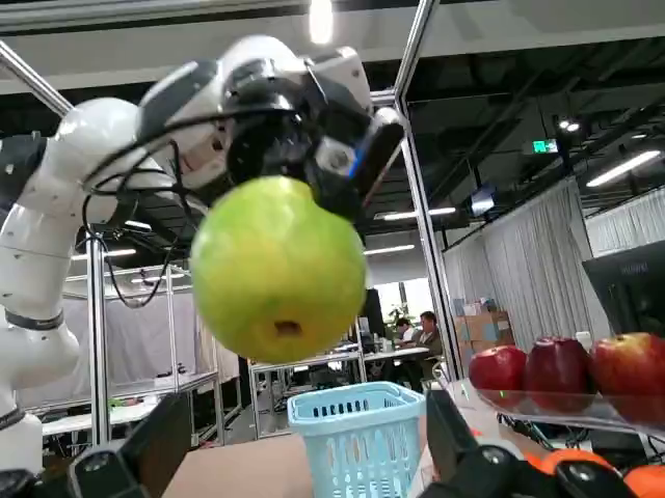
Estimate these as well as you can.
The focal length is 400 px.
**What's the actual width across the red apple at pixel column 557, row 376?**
0.067 meters.

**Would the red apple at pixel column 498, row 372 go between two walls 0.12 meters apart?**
Yes.

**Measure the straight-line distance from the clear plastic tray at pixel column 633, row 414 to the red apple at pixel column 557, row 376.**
0.078 meters.

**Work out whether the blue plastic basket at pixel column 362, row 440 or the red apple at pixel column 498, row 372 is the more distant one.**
The blue plastic basket.

